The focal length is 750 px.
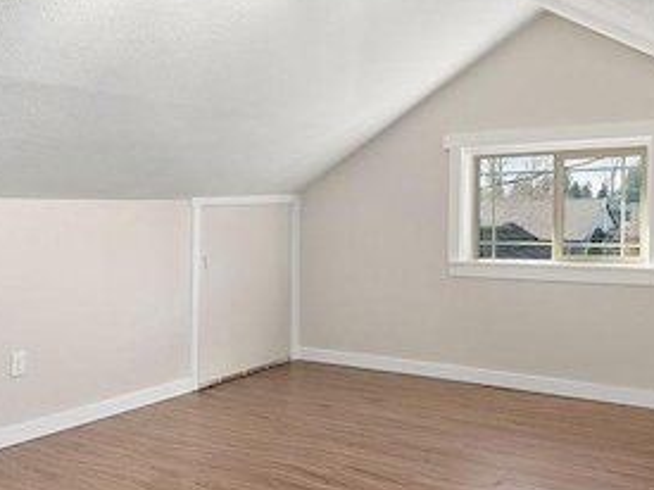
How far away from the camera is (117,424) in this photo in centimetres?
423

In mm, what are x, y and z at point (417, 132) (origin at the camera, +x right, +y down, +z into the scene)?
(659, -830, 5461)

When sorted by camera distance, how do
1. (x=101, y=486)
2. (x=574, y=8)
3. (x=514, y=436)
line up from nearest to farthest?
(x=574, y=8), (x=101, y=486), (x=514, y=436)

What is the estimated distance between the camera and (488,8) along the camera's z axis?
4.45m

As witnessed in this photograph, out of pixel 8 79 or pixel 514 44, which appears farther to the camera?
pixel 514 44

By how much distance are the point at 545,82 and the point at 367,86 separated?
1.21 m

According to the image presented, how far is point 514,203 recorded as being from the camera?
525cm

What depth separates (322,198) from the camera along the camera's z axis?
5864 millimetres

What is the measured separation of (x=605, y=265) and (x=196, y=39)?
2946 millimetres

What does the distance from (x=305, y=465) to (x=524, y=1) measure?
3.03m

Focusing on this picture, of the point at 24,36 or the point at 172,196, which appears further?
the point at 172,196

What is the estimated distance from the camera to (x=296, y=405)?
467cm

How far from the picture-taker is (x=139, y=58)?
3.24 metres

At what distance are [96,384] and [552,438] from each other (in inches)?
99.4

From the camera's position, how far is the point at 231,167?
15.8 ft

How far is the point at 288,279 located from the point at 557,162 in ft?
7.24

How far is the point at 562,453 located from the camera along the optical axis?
3766 mm

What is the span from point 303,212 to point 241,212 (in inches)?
27.4

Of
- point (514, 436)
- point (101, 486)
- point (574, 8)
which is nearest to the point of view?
point (574, 8)

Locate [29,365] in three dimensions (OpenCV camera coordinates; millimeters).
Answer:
(-1541, 616, 3949)

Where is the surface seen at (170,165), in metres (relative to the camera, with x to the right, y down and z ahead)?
(-0.91, -0.47, 4.35)

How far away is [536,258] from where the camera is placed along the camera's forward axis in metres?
5.15

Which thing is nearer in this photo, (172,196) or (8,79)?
(8,79)
